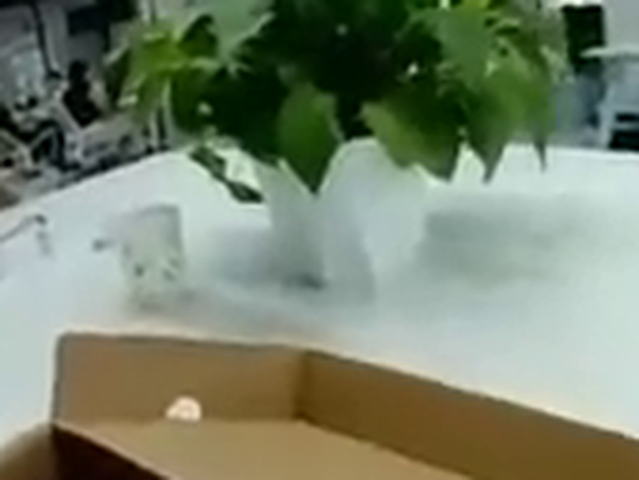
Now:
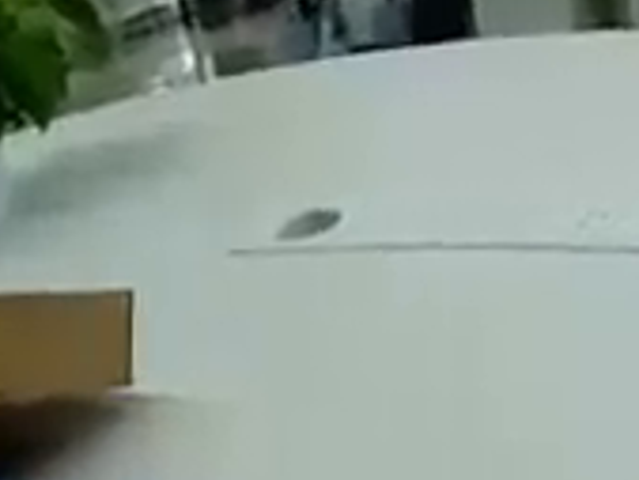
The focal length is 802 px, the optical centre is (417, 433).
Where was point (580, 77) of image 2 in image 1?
out of view
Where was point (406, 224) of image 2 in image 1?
out of view
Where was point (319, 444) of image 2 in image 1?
out of view
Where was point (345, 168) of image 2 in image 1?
out of view
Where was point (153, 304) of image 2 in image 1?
out of view
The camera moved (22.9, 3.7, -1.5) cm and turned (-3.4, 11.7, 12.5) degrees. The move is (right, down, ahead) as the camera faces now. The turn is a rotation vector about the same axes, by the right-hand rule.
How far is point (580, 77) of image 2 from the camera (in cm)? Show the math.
In image 1: out of view, so can't triangulate
Depth ≈ 65.4 cm
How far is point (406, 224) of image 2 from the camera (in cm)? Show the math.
In image 1: out of view, so can't triangulate
Depth ≈ 42.5 cm
